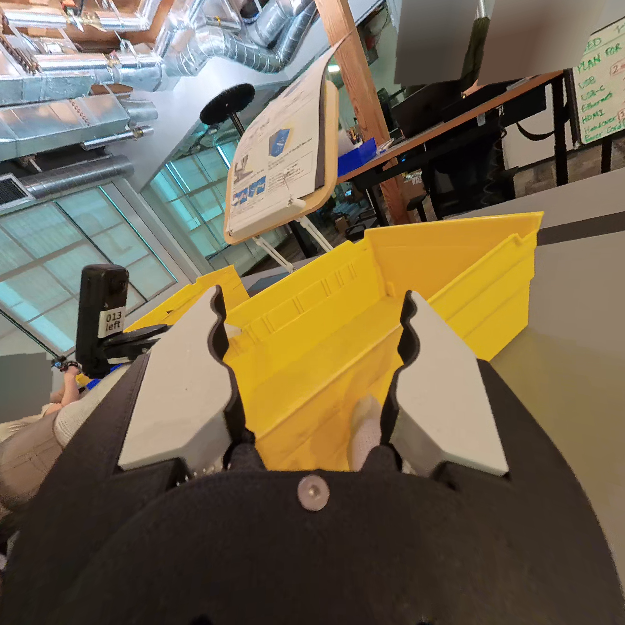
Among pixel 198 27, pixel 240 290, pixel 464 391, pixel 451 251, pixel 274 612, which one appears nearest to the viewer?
pixel 274 612

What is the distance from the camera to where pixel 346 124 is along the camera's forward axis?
3701mm

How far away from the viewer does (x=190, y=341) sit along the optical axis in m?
0.091

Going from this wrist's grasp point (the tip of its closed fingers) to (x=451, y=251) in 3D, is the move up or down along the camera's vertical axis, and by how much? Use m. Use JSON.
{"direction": "up", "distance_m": 0.046}

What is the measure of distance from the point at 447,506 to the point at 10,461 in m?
0.500

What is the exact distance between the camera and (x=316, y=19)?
304.6cm

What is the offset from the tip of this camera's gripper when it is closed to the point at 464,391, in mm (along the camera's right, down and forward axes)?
(43, 37, -78)

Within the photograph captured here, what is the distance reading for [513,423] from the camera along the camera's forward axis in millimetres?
67

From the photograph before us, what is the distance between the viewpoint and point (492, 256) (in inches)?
6.85

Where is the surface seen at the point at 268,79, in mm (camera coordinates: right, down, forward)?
(-552, -2897, 3257)

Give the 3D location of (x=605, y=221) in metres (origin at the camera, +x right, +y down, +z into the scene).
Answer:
(0.339, -0.105, 0.303)

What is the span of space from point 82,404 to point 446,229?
1.512ft

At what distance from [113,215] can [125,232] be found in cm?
33.5

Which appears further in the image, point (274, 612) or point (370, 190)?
point (370, 190)

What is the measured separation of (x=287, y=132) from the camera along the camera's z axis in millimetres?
507

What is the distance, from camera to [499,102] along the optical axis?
1.125 m

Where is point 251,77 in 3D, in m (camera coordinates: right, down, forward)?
(-0.710, -2.749, 3.065)

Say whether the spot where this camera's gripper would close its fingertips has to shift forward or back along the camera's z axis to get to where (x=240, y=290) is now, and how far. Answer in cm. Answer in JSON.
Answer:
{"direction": "forward", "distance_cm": 56.5}

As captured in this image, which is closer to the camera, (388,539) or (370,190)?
(388,539)

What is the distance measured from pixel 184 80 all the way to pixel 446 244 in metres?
4.029

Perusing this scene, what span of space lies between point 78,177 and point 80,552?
213.32 inches

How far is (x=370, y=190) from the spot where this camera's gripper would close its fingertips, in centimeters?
205.1

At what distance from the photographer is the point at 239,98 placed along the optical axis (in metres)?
1.699

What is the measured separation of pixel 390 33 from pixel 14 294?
235.58 inches

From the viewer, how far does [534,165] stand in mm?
3453

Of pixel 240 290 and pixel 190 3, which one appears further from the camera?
pixel 190 3

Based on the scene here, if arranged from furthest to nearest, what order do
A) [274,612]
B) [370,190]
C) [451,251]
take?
1. [370,190]
2. [451,251]
3. [274,612]
